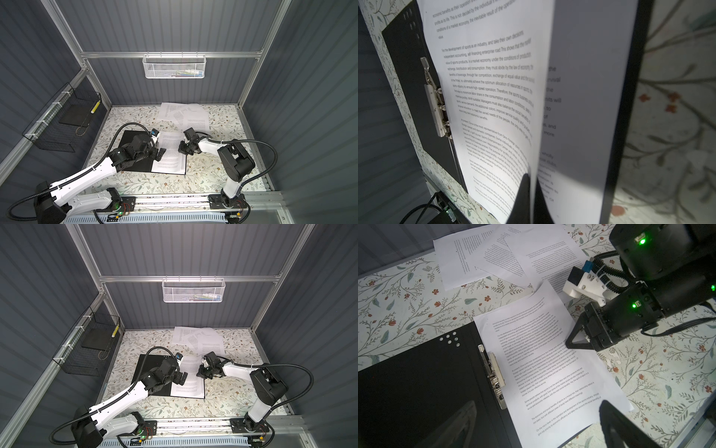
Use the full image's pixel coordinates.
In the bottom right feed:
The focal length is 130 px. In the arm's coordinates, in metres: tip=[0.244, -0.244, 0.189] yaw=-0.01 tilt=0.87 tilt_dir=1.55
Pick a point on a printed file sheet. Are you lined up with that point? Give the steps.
Printed file sheet: pixel (542, 359)
Where the gripper would land if lowered vertically: (534, 399)
Gap right in the image ≈ 0.018 m
Gap up in the image ≈ 0.076 m
Image right, in the arm's axes = (cos(yaw), sin(yaw)) = (cos(-0.01), sin(-0.01)) = (1.000, -0.010)
Image up, in the arm's axes = (-sin(yaw), cos(yaw)) = (0.010, 1.000)
Move = gap right × image right + gap up × image up = 0.018 × (1.000, -0.010) + 0.076 × (0.010, 1.000) = (0.019, 0.076) m
Goal = tip + move = (0.244, -0.244) + (0.019, 0.076) = (0.263, -0.168) m
Distance to move = √(0.019² + 0.076²) = 0.078 m
Lined up (within 0.02 m)? 0.078 ≥ 0.02, so no
